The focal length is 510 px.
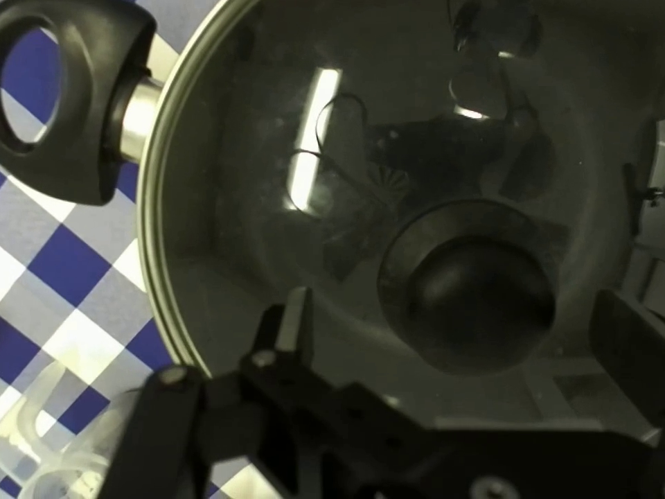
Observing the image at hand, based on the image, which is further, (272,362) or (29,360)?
(29,360)

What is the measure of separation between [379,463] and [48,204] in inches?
12.48

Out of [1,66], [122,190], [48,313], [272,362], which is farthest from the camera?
[48,313]

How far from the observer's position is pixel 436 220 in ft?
0.538

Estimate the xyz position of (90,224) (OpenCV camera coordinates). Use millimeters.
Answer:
(-153, -16, 330)

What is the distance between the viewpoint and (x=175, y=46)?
287 mm

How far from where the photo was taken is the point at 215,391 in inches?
4.37

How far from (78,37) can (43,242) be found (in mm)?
189

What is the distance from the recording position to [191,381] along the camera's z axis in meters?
0.107

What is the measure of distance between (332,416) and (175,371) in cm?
3.8

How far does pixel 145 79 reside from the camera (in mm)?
206

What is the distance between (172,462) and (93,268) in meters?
0.285

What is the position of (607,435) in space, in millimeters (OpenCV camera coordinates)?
(52, 35, 94)

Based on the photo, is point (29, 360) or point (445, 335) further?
point (29, 360)

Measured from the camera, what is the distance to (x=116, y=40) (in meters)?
0.193

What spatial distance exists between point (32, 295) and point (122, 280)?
0.066 metres

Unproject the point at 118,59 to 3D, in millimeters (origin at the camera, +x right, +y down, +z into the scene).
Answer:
(-80, -71, 195)

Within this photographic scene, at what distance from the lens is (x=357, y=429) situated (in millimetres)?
87

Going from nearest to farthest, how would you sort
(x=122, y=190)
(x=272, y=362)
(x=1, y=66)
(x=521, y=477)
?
1. (x=521, y=477)
2. (x=272, y=362)
3. (x=1, y=66)
4. (x=122, y=190)

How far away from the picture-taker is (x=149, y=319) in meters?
0.346

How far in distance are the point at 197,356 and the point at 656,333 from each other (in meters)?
0.173

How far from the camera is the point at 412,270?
0.161 m

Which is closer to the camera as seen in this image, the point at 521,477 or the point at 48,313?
the point at 521,477
